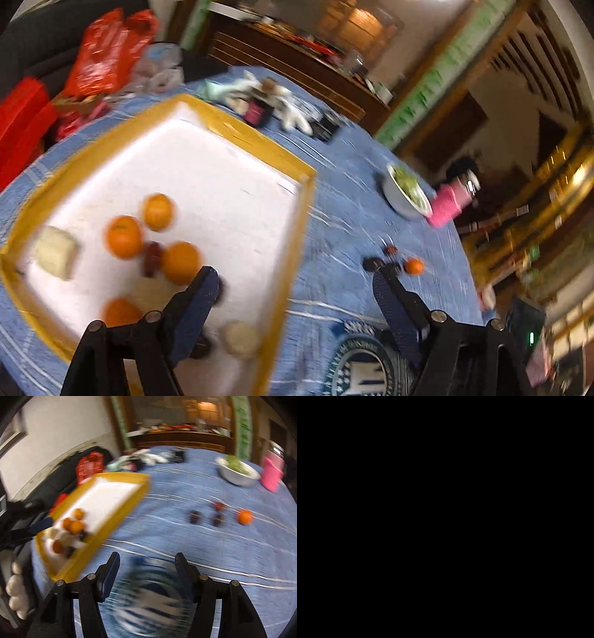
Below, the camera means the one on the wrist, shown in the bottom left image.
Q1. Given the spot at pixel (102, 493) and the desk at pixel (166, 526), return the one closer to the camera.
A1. the desk at pixel (166, 526)

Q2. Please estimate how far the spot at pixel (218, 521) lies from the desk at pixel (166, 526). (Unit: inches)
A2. 3.9 in

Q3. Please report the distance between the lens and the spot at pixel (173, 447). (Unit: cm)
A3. 56.8 cm

